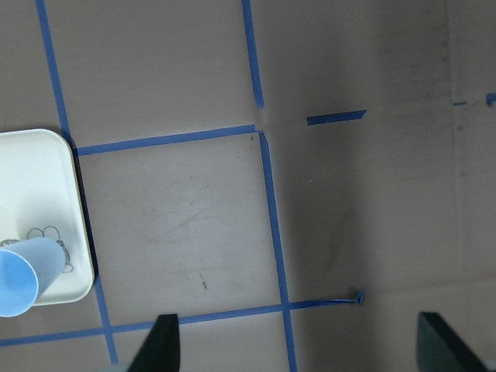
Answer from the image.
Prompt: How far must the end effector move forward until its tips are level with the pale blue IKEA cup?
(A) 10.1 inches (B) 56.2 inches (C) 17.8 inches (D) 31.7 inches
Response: (A)

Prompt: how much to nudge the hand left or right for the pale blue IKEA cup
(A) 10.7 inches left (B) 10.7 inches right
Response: (A)

